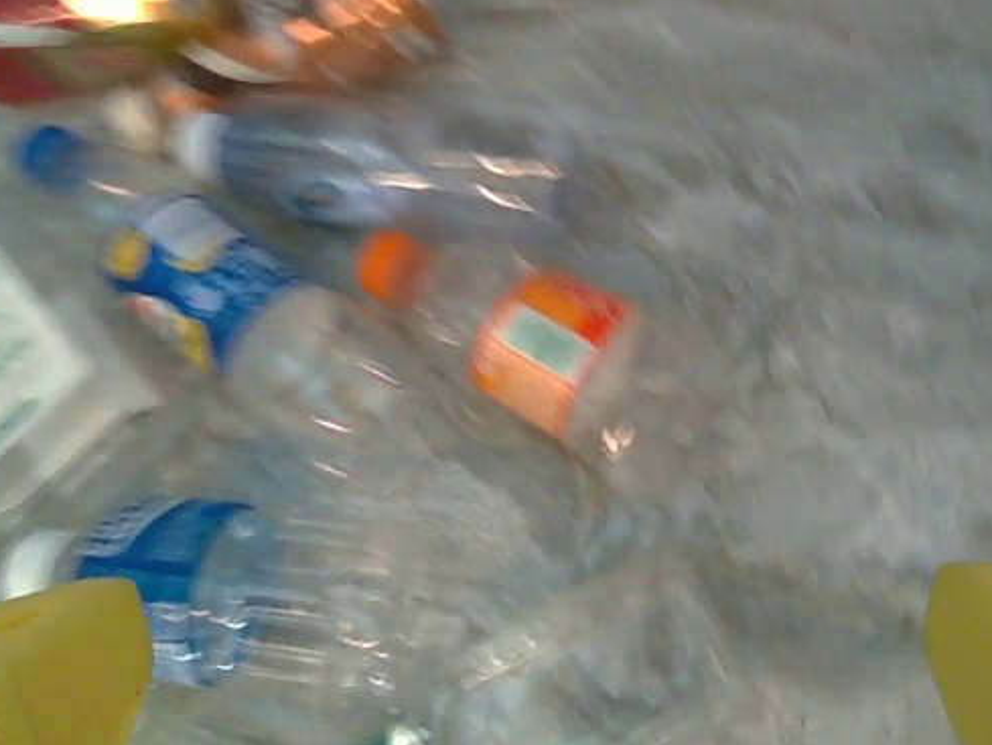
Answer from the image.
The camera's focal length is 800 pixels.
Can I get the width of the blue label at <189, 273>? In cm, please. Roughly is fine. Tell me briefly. The blue label at <189, 273> is roughly 5 cm across.
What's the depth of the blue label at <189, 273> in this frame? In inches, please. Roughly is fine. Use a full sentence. Measured from the camera, the blue label at <189, 273> is 12 in away.
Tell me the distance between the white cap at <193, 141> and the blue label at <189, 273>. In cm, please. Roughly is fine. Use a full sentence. The distance of the white cap at <193, 141> from the blue label at <189, 273> is about 8 cm.
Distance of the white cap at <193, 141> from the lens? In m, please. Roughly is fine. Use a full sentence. The camera is separated from the white cap at <193, 141> by 0.35 m.
